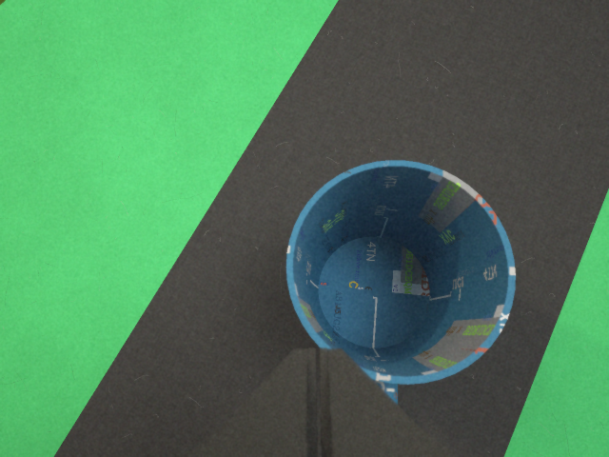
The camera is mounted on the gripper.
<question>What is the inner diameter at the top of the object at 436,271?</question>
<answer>about 3.1 inches</answer>
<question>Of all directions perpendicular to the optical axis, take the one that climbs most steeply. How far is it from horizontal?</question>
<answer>about 16°</answer>
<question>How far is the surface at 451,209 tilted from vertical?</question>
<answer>about 2°</answer>
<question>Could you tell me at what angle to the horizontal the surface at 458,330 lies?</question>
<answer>about 86°</answer>
